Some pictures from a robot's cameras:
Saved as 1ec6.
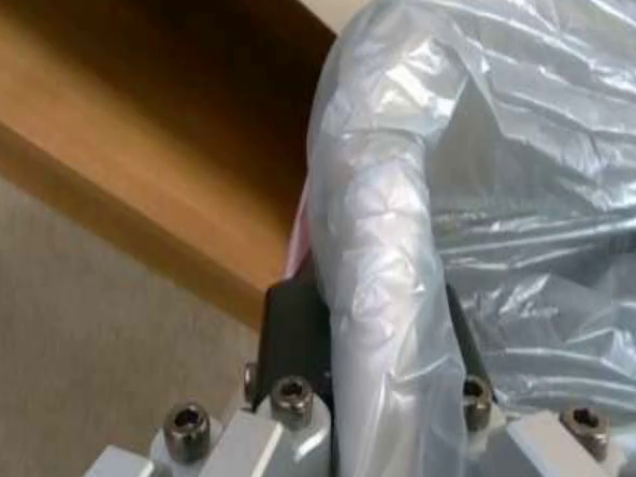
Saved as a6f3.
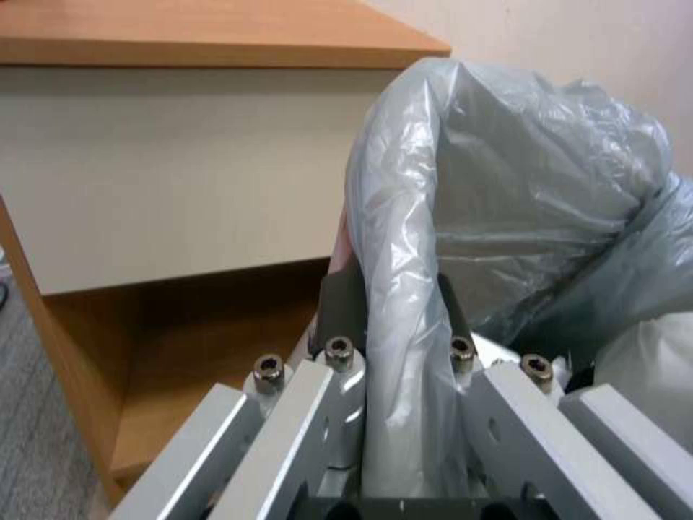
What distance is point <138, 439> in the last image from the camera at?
approx. 45.3 cm
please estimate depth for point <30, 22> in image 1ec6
approx. 44.5 cm
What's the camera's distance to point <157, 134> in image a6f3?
approx. 28.1 cm
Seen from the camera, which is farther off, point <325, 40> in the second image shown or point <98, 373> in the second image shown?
point <98, 373> in the second image shown
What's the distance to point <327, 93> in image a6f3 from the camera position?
approx. 30.1 cm
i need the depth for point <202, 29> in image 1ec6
approx. 58.5 cm
